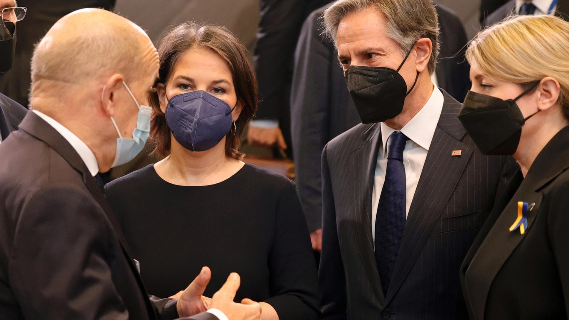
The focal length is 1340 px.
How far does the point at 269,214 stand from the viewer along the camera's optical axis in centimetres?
466

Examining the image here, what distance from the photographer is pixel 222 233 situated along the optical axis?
4.60m

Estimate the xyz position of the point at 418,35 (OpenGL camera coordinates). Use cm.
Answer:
(48, 45, -483)

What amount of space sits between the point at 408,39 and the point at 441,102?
0.83ft

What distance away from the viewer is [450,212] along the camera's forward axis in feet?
14.5

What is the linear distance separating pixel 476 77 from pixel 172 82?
1158 millimetres

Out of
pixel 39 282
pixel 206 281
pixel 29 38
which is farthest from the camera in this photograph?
pixel 29 38

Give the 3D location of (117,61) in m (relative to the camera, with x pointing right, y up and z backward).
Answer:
(-0.43, 0.25, -3.45)

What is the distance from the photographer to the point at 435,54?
5.02 m

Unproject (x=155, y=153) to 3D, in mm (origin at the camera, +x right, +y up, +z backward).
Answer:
(-520, 28, -5394)

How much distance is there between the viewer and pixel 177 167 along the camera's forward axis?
483 cm

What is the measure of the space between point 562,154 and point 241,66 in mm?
1455

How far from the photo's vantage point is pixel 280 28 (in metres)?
8.44

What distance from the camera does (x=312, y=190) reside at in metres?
7.77

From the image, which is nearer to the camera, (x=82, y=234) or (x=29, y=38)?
(x=82, y=234)

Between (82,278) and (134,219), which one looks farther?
(134,219)

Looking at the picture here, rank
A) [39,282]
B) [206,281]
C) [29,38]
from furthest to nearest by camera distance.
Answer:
1. [29,38]
2. [206,281]
3. [39,282]

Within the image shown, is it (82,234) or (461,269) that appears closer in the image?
(82,234)

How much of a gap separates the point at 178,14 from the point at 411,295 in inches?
166

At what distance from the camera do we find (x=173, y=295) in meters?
4.50

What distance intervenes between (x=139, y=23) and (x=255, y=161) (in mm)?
1172

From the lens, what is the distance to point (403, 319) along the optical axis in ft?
14.6

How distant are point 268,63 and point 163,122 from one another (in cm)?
343
